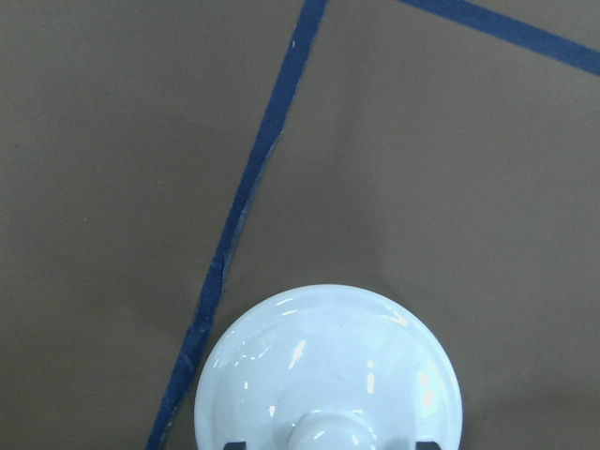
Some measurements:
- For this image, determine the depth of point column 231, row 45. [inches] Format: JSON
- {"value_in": 7.2}
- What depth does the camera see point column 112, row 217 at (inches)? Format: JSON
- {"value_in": 7.3}
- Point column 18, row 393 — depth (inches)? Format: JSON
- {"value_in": 7.4}
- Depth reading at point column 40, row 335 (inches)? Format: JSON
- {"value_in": 7.4}
